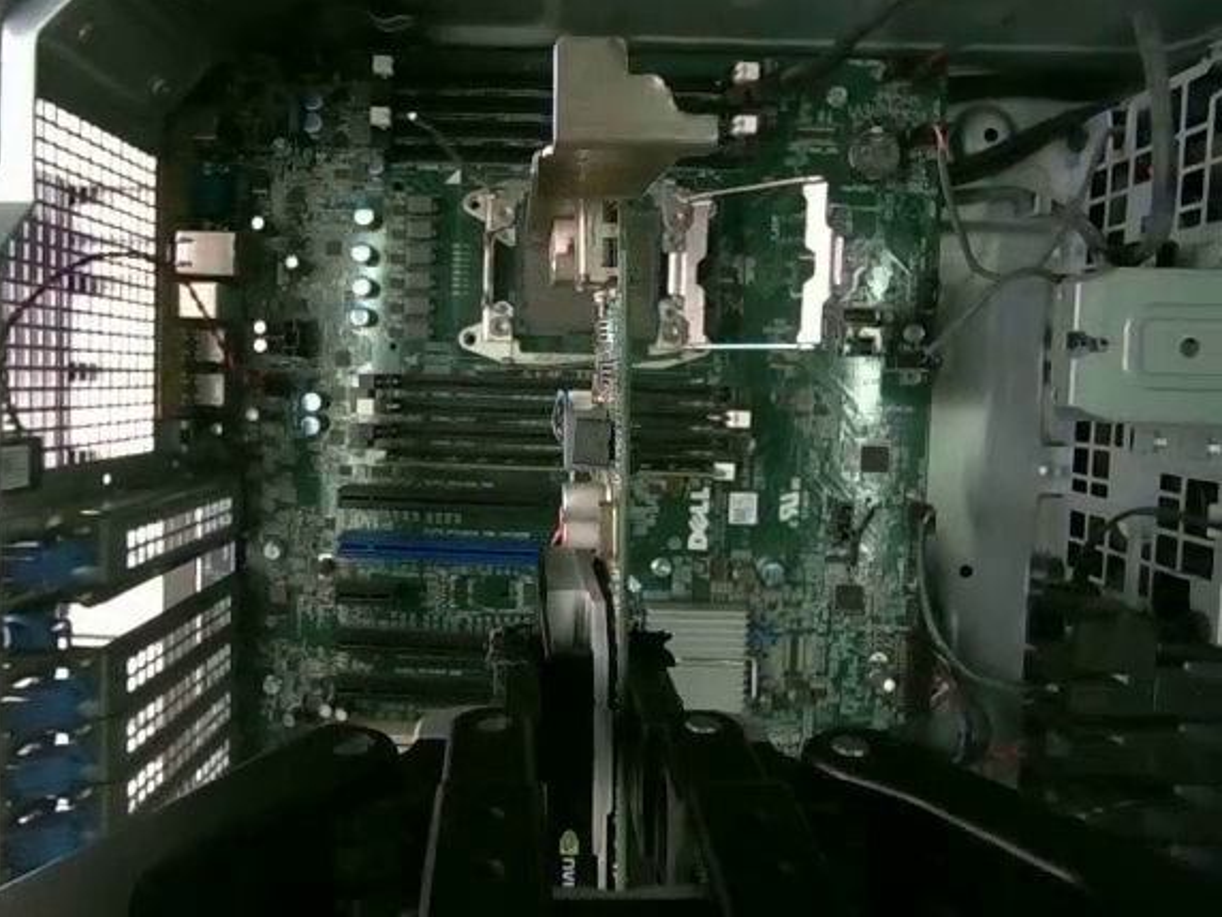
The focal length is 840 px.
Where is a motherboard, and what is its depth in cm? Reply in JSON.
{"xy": [421, 362], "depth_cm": 35.2}
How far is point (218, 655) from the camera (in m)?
0.339
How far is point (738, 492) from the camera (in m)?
0.348
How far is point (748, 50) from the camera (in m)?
0.336
